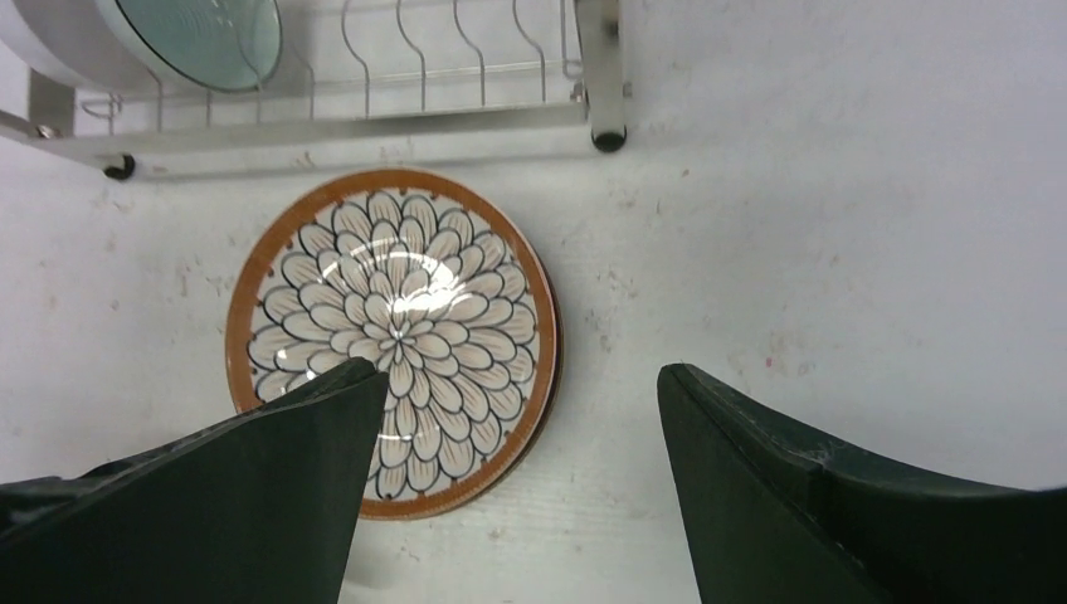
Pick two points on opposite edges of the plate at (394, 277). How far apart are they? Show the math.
Real size ≈ 20.7 cm
Edge pixels: (271, 227), (529, 446)
Size in the image = √((529 − 271)² + (446 − 227)²) = 338 px
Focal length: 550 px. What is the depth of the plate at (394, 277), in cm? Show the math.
Depth = focal length × real size ÷ size in the image = 550 × 20.7 ÷ 338 = 33.7 cm
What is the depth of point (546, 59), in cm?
37.7
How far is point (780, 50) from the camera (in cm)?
35.1
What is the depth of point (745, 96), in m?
0.35
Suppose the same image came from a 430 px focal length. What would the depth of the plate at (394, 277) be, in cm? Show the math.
Depth = focal length × real size ÷ size in the image = 430 × 20.7 ÷ 338 = 26.3 cm
